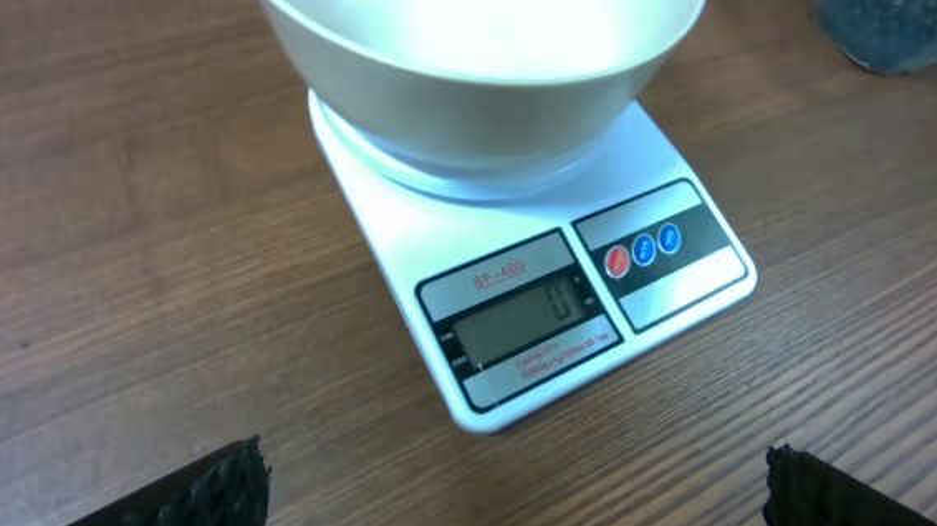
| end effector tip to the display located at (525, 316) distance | 0.12 m |
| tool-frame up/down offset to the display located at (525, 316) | 0.03 m down |
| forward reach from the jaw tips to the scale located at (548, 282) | 0.13 m |
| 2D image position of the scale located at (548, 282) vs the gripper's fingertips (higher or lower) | higher |
